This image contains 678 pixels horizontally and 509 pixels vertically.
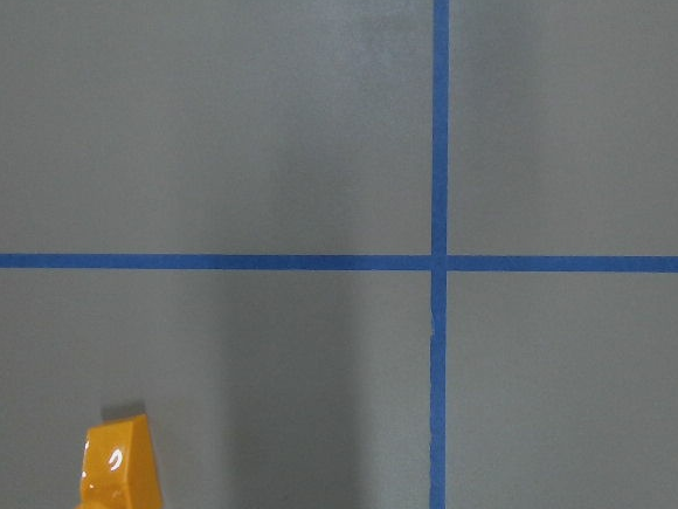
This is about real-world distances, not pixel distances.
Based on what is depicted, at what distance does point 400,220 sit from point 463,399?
120 mm

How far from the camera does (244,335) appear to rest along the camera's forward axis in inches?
14.02

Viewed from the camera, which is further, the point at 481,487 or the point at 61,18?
the point at 61,18

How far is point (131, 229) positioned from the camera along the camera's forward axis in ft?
1.202

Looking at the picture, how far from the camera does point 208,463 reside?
1.174 ft

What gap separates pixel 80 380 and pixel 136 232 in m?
0.107

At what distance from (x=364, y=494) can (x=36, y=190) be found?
29.9 centimetres

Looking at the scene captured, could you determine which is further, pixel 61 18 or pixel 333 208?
pixel 61 18

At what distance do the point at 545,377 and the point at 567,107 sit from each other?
169 millimetres

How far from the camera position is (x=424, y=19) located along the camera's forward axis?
1.130 ft

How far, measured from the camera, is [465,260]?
1.113 feet

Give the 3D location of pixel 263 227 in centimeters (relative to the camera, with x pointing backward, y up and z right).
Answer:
(-35.5, 1.8, -4.9)

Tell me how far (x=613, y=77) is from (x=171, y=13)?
0.289 metres

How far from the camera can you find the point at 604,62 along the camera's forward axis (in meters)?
0.331

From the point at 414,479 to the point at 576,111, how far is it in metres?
0.252

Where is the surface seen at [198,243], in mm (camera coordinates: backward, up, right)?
(-361, 7, -93)

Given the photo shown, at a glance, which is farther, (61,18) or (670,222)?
(61,18)

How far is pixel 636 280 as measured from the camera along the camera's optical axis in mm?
327

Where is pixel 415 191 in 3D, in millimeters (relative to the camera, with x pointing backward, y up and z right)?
(-344, 40, 49)

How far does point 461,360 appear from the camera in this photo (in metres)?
0.339

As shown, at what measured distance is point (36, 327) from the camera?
0.373 metres
